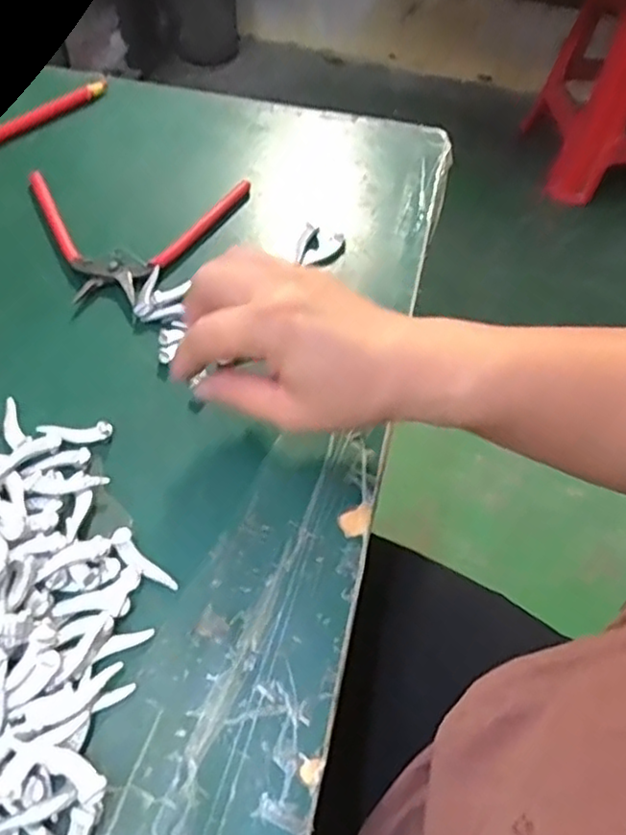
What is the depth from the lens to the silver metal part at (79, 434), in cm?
34.2
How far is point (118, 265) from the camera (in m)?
0.423
